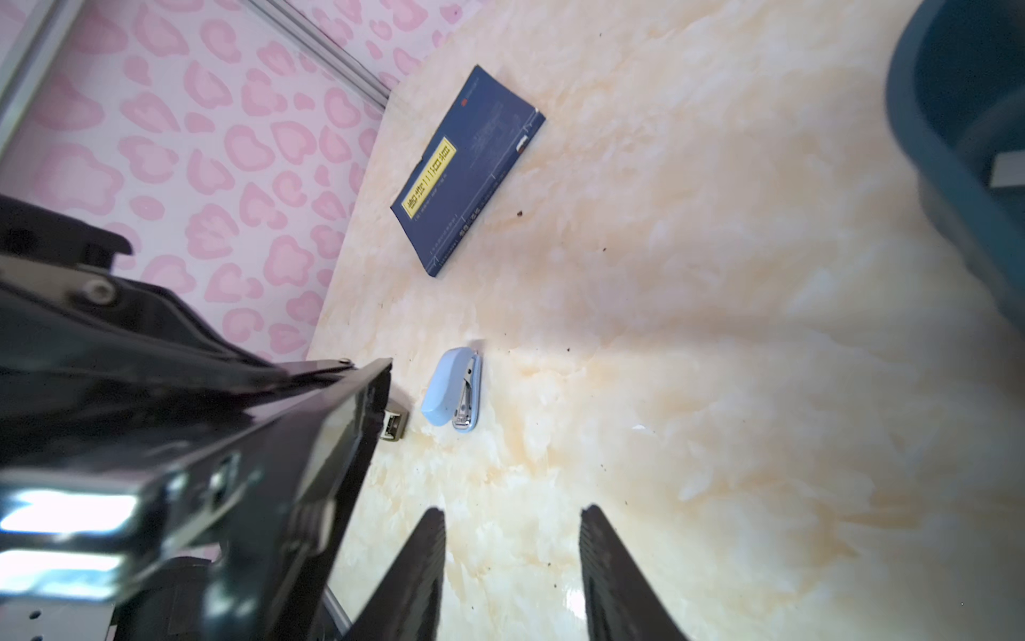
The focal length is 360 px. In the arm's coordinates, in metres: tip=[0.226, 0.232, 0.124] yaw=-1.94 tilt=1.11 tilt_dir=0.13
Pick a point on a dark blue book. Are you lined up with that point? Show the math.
Dark blue book: pixel (466, 172)
Where the gripper would land if lowered straight down: (505, 526)
Gap right in the image ≈ -0.152 m
Gap up in the image ≈ 0.299 m
Image right, in the arm's axes = (cos(yaw), sin(yaw)) = (cos(-1.94), sin(-1.94)) = (-0.361, -0.933)
Image up, in the arm's axes = (-sin(yaw), cos(yaw)) = (0.933, -0.361)
Move = gap right · image right + gap up · image up = -0.152 · (-0.361, -0.933) + 0.299 · (0.933, -0.361) = (0.334, 0.034) m
Target = tip + move = (0.226, 0.232) + (0.334, 0.034) = (0.560, 0.266) m
Distance to move = √(0.334² + 0.034²) = 0.336 m
Lined up (within 0.02 m)? 0.336 ≥ 0.02, so no
